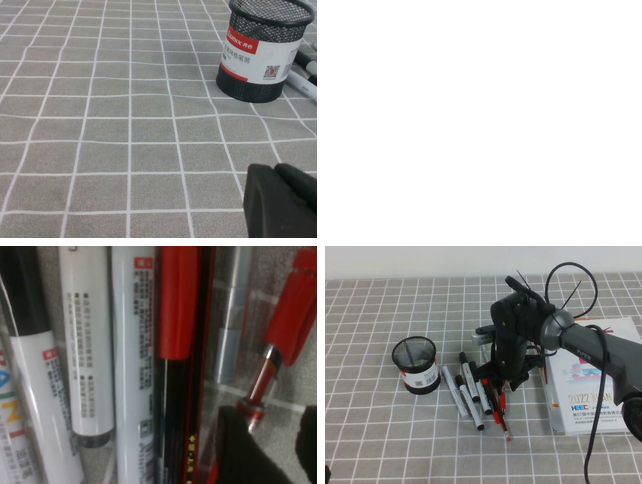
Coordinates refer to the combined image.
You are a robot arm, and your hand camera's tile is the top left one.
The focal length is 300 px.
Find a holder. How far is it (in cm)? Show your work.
Position in the image: (263, 47)
Edge pixels: (225, 43), (296, 55)
Apparent span = sqrt((296 - 225)^2 + (55 - 43)^2) = 72 px
Actual span: about 7.4 cm
Distance from the camera = focal length * actual span / apparent span = 300 * 7.4 / 72 = 30.8 cm
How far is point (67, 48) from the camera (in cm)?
45.1
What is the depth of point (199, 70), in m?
0.403
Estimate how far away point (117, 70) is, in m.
0.402
